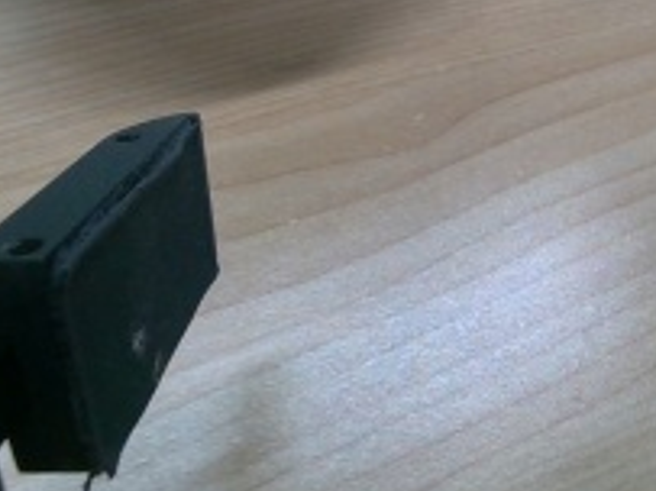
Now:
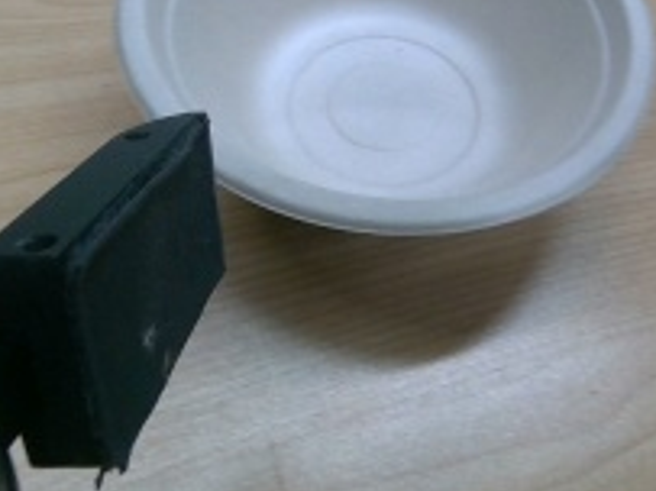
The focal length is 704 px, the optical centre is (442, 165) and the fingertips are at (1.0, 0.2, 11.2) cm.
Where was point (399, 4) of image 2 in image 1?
out of view
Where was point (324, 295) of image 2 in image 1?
[143, 43]
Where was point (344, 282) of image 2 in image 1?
[164, 31]
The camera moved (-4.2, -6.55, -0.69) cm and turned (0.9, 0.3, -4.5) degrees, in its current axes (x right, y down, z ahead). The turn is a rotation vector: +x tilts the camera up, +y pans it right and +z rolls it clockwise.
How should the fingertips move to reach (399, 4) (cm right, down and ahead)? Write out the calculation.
Match in image 1: out of view, so can't triangulate
Depth by eye ~ 22.9 cm
Right of the camera = (x - centre x) * depth / focal length = (399 - 442) * 22.9 / 704 = -1.4 cm
Down from the camera = (y - centre y) * depth / focal length = (4 - 165) * 22.9 / 704 = -5.2 cm
From the fingertips = (right, down, depth) - fingertips = (-1.4, -5.2, 22.9) - (1.0, 0.2, 11.2) = (-2.4, -5.4, 11.7) cm
Would the fingertips close on that exact spot? no
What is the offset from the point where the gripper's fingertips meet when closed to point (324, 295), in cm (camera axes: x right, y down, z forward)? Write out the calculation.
Match in image 1: (143, 43)
Lens distortion: small
Corrected for the turn = (143, 43) rotated by (-0.9, -0.3, 4.5) degrees = (150, 31)
Parallax in y = 31 - 295 = -264 px
Pixels from centre = 31 - 165 = -134 px
Depth = (focal length * move down - pixels from centre * move ahead) / parallax = (704 * (-6.55) - (-134) * (-0.69)) / (-264) = (-4611.2 - 92.46) / (-264) = -4703.66 / (-264) = 17.8 cm
Right of the camera = (x - centre x) * depth / focal length = (324 - 442) * 17.8 / 704 = -3.0 cm
Down from the camera = (y - centre y) * depth / focal length = (295 - 165) * 17.8 / 704 = 3.3 cm
From the fingertips = (right, down, depth) - fingertips = (-3.0, 3.3, 17.8) - (1.0, 0.2, 11.2) = (-4.0, 3.1, 6.6) cm
Would the fingertips close on that exact spot? no
